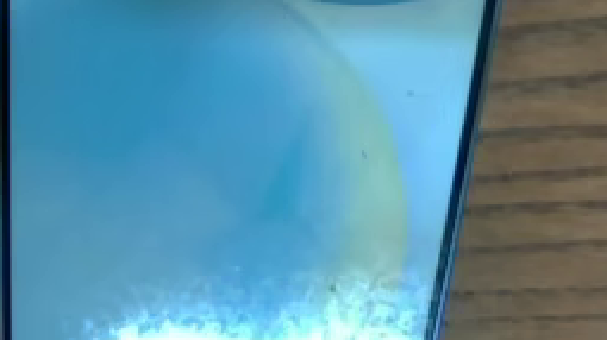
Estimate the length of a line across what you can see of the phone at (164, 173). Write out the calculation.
Physical size ≈ 7.5 cm
Opposite edges: (1, 173), (467, 173)
Size in the image = 467 − 1 = 466 px
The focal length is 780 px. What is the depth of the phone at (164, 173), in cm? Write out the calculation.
Distance = focal length × physical size ÷ size in the image = 780 × 7.5 ÷ 466 = 12.6 cm
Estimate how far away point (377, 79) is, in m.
0.119
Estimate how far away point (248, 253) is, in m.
0.128
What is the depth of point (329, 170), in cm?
12.3
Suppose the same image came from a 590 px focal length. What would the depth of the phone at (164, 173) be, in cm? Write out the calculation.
Distance = focal length × physical size ÷ size in the image = 590 × 7.5 ÷ 466 = 9.5 cm
